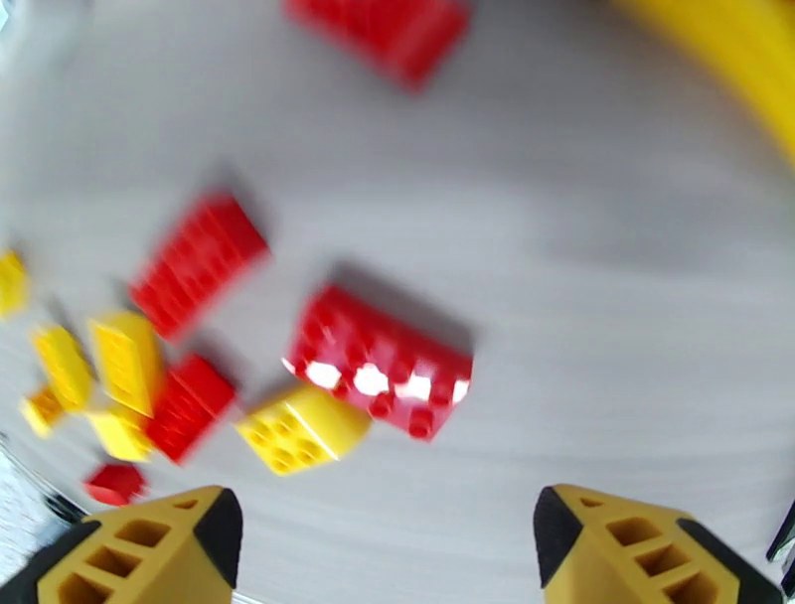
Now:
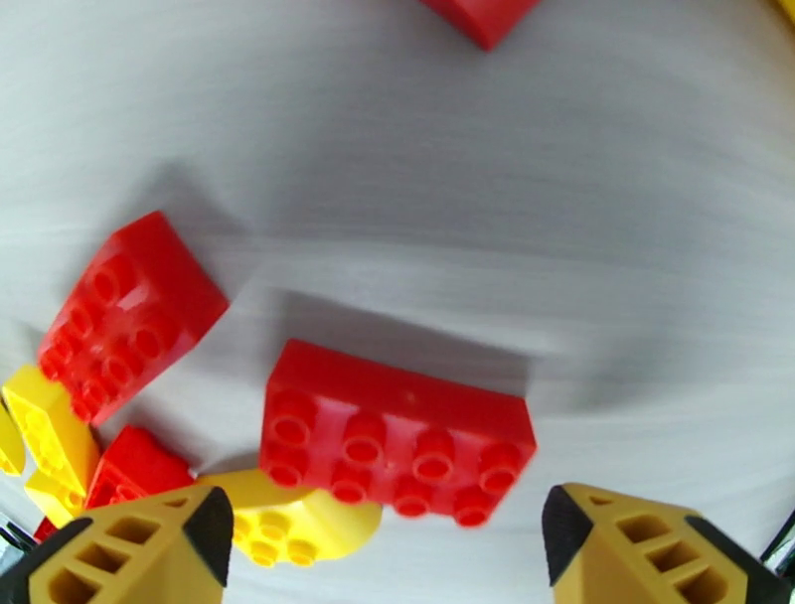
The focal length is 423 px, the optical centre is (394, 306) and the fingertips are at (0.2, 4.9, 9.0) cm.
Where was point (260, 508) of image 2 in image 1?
[281, 409]
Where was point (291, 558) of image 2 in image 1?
[301, 459]
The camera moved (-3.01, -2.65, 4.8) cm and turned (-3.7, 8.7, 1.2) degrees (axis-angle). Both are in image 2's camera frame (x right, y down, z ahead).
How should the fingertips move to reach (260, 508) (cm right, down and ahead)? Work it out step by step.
Match in image 1: (281, 409)
Lens distortion: too large to triangulate
Estimated depth ≈ 10.7 cm
Right of the camera ≈ -3.9 cm
Down from the camera ≈ 5.9 cm
From the fingertips = (right, down, depth) − fingertips = (-3.9, 5.9, 10.7) − (0.2, 4.9, 9.0) = (-4.1, 1.0, 1.7) cm
Between the fingers? maybe
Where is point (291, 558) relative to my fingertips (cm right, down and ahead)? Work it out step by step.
Match in image 1: (301, 459)
Lens distortion: too large to triangulate
Estimated depth ≈ 11.3 cm
Right of the camera ≈ -3.3 cm
Down from the camera ≈ 8.1 cm
From the fingertips = (right, down, depth) − fingertips = (-3.3, 8.1, 11.3) − (0.2, 4.9, 9.0) = (-3.5, 3.2, 2.3) cm
Between the fingers? no
